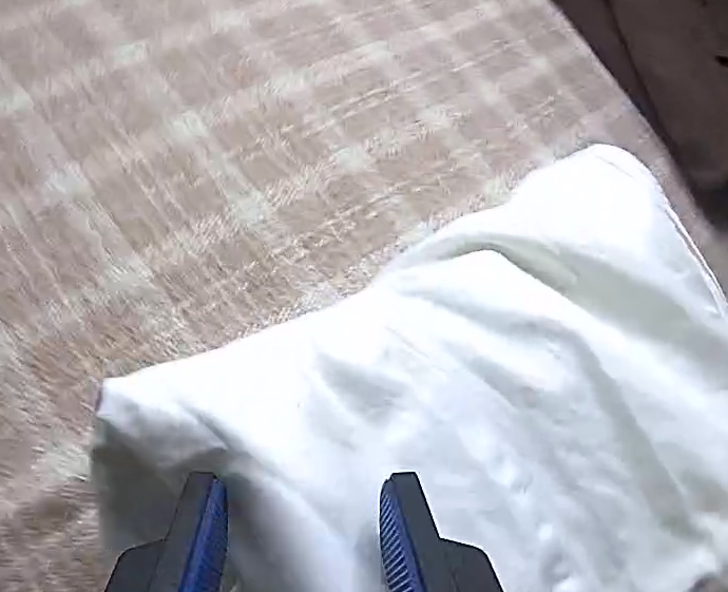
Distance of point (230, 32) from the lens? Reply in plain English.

Point (230, 32) sits about 0.240 metres away.

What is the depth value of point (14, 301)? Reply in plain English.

Somewhere near 0.173 metres.

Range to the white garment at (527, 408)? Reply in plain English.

Its depth is about 0.161 metres.

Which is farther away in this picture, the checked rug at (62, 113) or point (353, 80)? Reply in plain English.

Point (353, 80) is further.

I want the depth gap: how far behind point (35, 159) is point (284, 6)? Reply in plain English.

Depth difference is 0.065 metres.

